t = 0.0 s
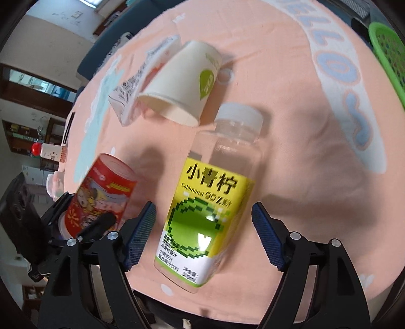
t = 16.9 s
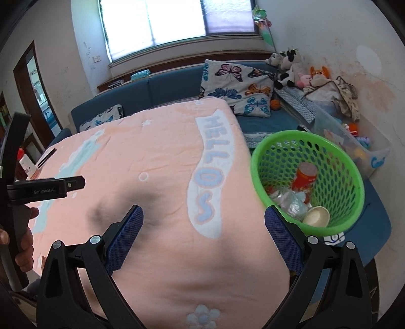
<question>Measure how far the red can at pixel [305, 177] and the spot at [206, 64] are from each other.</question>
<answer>45.3 in.</answer>
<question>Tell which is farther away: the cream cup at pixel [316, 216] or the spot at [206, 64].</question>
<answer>The spot at [206, 64].</answer>
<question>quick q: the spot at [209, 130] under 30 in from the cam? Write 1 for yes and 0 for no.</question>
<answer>1</answer>
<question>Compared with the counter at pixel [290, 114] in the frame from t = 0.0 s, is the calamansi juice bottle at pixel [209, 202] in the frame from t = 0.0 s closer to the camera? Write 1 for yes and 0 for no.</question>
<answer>1</answer>
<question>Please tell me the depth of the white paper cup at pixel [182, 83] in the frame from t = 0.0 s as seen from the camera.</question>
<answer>4.9 in.</answer>
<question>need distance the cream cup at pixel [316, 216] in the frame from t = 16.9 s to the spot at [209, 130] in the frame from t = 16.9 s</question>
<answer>14.2 in.</answer>
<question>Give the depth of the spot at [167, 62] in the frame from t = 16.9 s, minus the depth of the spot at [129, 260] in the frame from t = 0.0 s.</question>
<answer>48.7 in.</answer>
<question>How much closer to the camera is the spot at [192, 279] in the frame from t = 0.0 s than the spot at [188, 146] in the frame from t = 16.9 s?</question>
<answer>11.1 in.</answer>
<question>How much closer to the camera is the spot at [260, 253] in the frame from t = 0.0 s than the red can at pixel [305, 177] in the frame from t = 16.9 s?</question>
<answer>7.8 in.</answer>
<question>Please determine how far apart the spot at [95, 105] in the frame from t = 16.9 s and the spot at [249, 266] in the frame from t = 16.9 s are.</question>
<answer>68.5 in.</answer>
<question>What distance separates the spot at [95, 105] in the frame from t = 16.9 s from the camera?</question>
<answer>48.6 in.</answer>
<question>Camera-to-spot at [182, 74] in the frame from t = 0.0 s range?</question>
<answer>4.9 in.</answer>
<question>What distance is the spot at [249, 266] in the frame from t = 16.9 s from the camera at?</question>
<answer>6.7 in.</answer>
